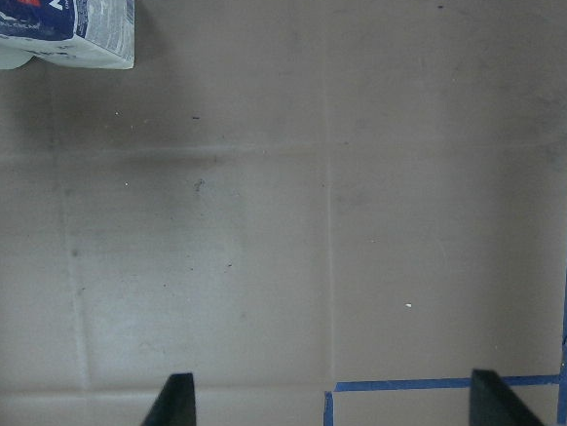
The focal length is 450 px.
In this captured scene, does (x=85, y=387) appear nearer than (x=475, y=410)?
No

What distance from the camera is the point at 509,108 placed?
1.327 ft

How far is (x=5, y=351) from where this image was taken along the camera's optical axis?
0.460m

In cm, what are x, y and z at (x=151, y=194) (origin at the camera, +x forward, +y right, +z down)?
(43.0, -12.4, -1.7)

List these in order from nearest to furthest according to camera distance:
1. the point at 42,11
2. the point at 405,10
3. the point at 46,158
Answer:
the point at 42,11
the point at 405,10
the point at 46,158

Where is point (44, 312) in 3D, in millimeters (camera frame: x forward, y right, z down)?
(452, -236, 98)

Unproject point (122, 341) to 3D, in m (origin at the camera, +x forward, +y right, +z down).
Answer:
(0.453, -0.160, 0.128)

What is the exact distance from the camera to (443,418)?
17.69 inches

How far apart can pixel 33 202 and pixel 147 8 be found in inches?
8.27

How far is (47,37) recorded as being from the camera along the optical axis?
29.3 centimetres

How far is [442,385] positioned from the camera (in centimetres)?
44.4

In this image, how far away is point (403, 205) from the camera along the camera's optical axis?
421 millimetres

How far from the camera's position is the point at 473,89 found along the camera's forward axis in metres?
0.403

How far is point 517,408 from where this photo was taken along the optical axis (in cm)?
11.8

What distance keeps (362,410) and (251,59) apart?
14.10 inches

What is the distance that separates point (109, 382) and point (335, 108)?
351 millimetres

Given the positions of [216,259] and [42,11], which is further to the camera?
[216,259]

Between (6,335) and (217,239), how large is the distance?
237 millimetres

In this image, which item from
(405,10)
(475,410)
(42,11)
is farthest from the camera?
(405,10)

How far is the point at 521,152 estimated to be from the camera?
0.409 meters

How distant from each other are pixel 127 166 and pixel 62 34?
0.497ft

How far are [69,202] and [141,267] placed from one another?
0.091 metres
